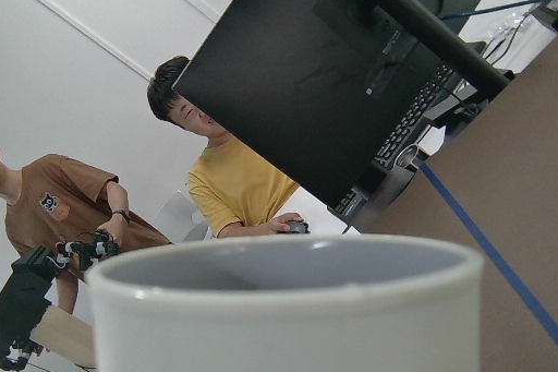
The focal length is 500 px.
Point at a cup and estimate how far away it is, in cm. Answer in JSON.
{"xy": [271, 360], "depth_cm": 10.0}
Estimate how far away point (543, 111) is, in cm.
55.8
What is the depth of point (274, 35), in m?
0.725
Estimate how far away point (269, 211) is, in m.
1.546
